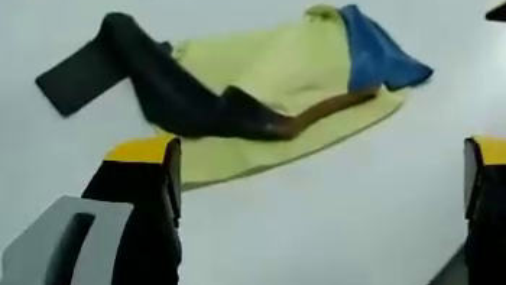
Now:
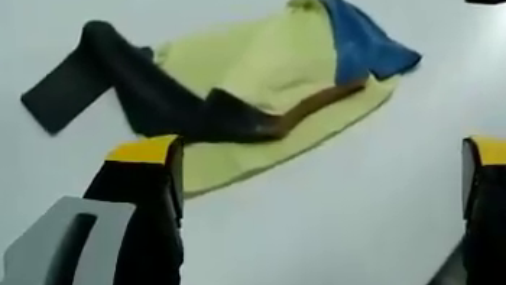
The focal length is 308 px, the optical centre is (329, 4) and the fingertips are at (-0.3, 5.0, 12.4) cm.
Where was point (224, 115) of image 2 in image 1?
[237, 113]
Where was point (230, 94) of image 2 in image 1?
[245, 93]
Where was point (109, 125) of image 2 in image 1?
[122, 112]
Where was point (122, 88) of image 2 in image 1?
[138, 79]
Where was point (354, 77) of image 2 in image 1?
[367, 85]
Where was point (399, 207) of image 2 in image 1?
[403, 212]
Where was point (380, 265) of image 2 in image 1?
[380, 266]
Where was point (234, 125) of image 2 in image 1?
[246, 122]
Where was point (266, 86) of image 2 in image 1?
[281, 88]
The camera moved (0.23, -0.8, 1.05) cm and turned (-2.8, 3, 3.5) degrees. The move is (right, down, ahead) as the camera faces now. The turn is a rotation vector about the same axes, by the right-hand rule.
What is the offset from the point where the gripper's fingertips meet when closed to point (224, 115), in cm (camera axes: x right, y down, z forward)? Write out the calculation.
Same point in image 1: (237, 113)
Lens distortion: too large to triangulate
Depth by eye ~ 26.6 cm
Right of the camera ~ -10.0 cm
Down from the camera ~ 10.6 cm
Offset = (right, down, depth) - fingertips = (-10.0, 10.6, 26.6) - (-0.3, 5.0, 12.4) = (-9.7, 5.6, 14.2) cm
Between the fingers? no
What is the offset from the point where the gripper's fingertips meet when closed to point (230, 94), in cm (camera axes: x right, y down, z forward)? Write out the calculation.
Same point in image 1: (245, 93)
Lens distortion: too large to triangulate
Depth by eye ~ 28.2 cm
Right of the camera ~ -9.7 cm
Down from the camera ~ 8.9 cm
Offset = (right, down, depth) - fingertips = (-9.7, 8.9, 28.2) - (-0.3, 5.0, 12.4) = (-9.4, 3.9, 15.8) cm
Between the fingers? no
